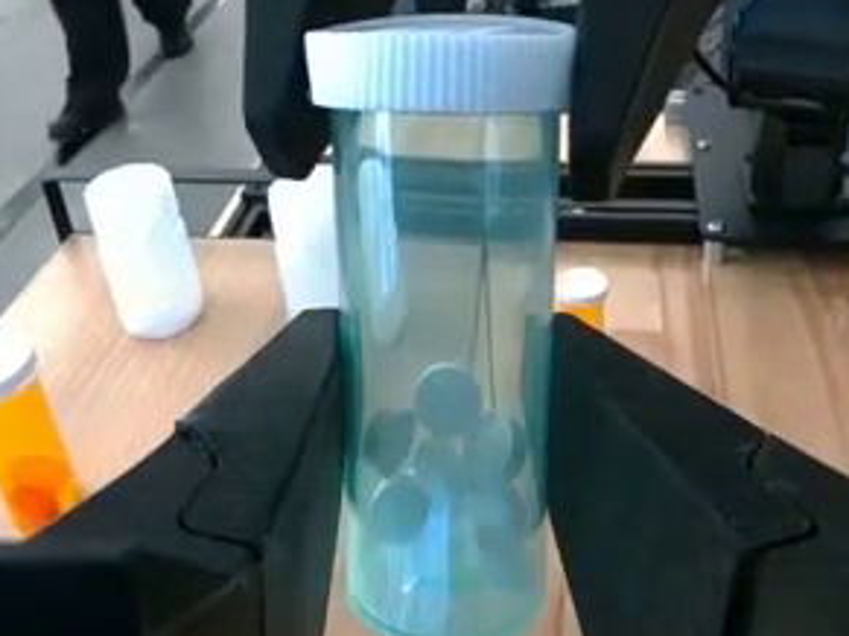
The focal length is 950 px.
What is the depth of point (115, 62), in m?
2.685
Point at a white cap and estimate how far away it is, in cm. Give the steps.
Position in the image: (409, 65)
Edges: (310, 64), (570, 64)
Apparent size = 570 - 310 = 260 px
Actual size ≈ 2.5 cm
Depth = focal length · actual size / apparent size = 950 · 2.5 / 260 = 9.1 cm
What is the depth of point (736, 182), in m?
0.620
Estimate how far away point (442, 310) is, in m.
0.090
